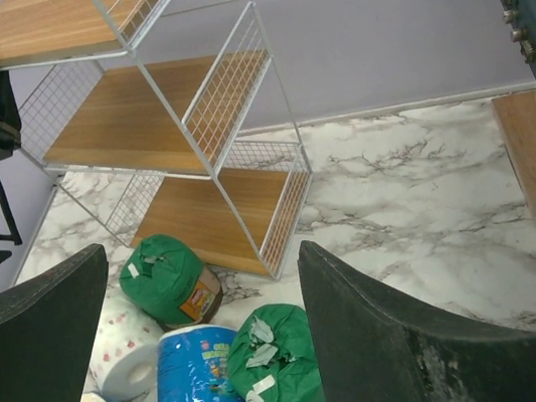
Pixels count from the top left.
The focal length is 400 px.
[request] If columns are counted from the image's left edge, is the top tier located at (49, 21)'s column number minus the green roll located at (273, 371)'s positive or negative?
[reply] negative
[request] From the camera's view, would pushing the top tier located at (49, 21) on its right side make it slide toward the green-wrapped paper towel roll located at (166, 278)?
[reply] no
